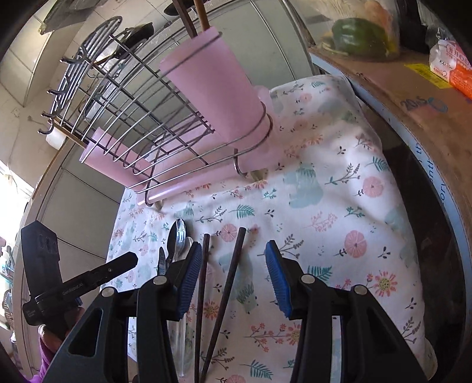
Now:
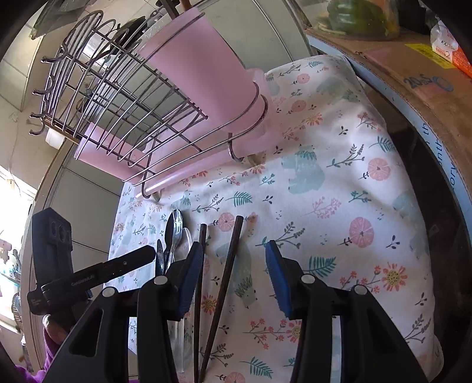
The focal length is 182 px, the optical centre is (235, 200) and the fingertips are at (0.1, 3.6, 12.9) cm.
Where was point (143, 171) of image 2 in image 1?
[148, 179]
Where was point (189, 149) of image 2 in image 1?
[196, 162]
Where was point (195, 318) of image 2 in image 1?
[197, 324]
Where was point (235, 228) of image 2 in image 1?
[238, 239]
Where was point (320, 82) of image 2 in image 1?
[321, 103]
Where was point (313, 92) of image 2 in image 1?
[314, 112]
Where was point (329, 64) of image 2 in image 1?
[331, 84]
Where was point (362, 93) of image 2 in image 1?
[360, 114]
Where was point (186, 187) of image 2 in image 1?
[189, 197]
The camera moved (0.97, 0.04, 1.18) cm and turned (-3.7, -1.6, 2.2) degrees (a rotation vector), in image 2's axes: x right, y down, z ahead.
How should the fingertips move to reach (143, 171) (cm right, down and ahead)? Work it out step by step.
Match in image 1: (148, 179)
Lens distortion: too large to triangulate
Depth ≈ 23.7 cm
Right of the camera ≈ -13.3 cm
Down from the camera ≈ -4.3 cm
Offset = (right, down, depth) - fingertips = (-13.3, -4.3, 23.7) - (0.1, 3.6, 12.9) = (-13.4, -7.9, 10.8) cm
Would closing now pinch that exact spot? no
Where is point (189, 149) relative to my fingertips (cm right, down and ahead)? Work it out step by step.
Match in image 1: (196, 162)
Lens distortion: small
Without the rotation = (196, 162) rotated by (3.7, 1.6, -2.2) degrees = (199, 151)
Disparity in x = 199 - 189 = 10 px
Pixels from centre = 199 - 235 = -36 px
Depth = (focal length × move right - pixels from centre × move ahead) / disparity = (182 × 0.97 - (-36) × 1.18) / 10 = (176.54 - (-42.48)) / 10 = 219.02 / 10 = 21.9 cm
Right of the camera ≈ -5.8 cm
Down from the camera ≈ -6.5 cm
Offset = (right, down, depth) - fingertips = (-5.8, -6.5, 21.9) - (0.1, 3.6, 12.9) = (-5.9, -10.1, 9.0) cm
Would closing now pinch that exact spot? no
